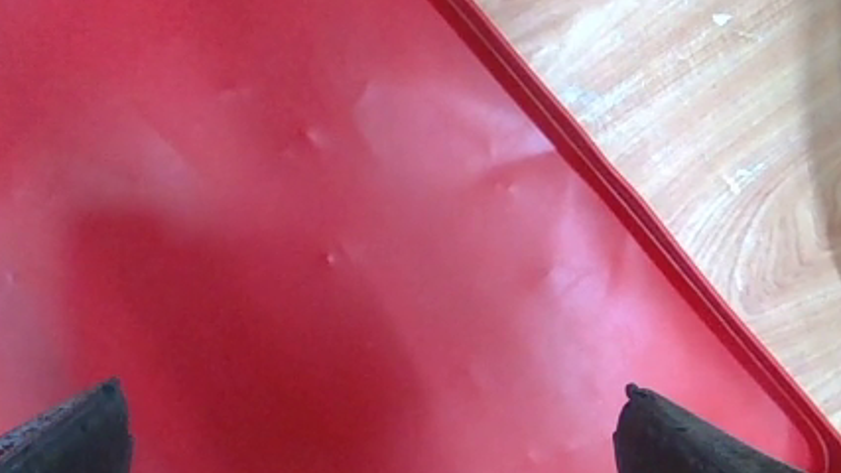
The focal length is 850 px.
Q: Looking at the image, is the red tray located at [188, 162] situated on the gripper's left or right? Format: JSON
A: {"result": "left"}
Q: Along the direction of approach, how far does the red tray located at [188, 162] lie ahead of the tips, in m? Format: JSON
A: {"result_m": 0.074}
